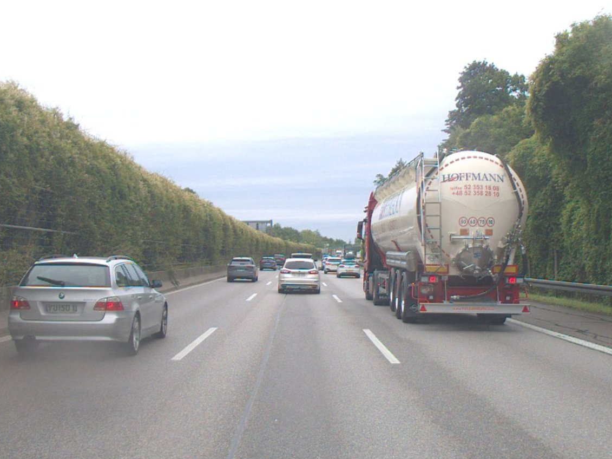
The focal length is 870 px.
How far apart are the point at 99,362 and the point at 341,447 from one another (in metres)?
5.40

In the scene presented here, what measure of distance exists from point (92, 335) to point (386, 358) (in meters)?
4.59

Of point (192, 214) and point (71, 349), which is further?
point (192, 214)

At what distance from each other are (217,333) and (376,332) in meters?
3.35

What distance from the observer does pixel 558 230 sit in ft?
124

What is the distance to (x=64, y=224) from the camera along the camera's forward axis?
24.2m

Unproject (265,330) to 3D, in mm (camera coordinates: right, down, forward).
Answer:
(-851, 2033, 18440)

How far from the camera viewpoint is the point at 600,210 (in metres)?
31.6

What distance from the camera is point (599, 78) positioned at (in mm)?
26696

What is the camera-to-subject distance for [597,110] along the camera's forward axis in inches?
1165

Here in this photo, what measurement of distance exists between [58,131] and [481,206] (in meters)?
11.9

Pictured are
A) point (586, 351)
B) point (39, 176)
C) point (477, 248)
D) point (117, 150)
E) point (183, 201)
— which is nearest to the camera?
point (586, 351)

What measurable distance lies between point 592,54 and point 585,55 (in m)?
0.19

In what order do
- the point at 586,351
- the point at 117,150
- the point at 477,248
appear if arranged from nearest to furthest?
1. the point at 586,351
2. the point at 477,248
3. the point at 117,150

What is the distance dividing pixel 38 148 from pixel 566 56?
57.1ft

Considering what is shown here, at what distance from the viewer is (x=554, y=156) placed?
32626 millimetres

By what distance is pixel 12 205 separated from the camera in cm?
1959

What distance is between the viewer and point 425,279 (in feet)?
64.1

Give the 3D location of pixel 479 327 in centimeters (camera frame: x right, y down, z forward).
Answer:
(387, 209, 1940)

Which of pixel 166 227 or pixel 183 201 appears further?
pixel 183 201

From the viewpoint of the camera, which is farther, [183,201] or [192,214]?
[192,214]

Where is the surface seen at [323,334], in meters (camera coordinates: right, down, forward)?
(0.35, 2.02, 17.64)

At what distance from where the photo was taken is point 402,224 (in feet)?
72.1
